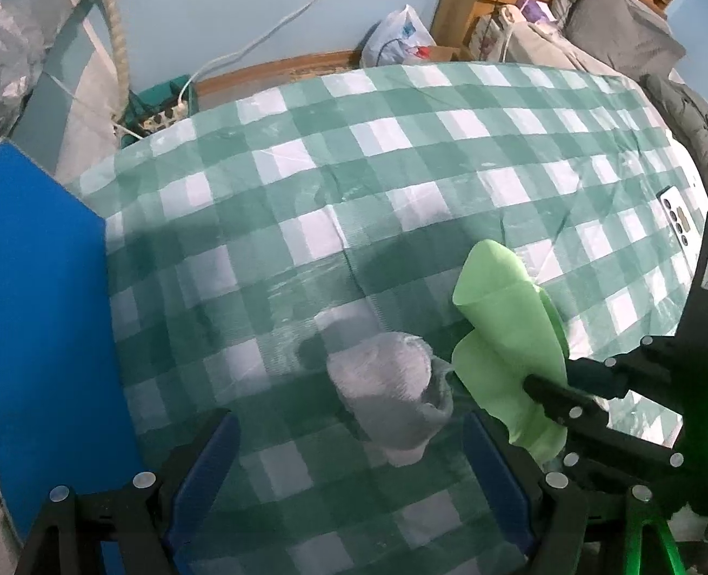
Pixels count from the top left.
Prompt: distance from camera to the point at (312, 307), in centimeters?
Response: 18.0

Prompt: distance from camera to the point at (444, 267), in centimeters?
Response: 19.3

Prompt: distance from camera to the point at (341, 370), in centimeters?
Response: 13.8

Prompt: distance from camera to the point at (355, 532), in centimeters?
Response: 14.9

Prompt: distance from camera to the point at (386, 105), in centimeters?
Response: 22.2

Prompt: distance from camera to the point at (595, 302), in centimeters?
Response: 19.8

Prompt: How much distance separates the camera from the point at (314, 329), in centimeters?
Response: 17.7

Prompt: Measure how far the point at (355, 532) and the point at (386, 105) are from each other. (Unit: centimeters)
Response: 28.4

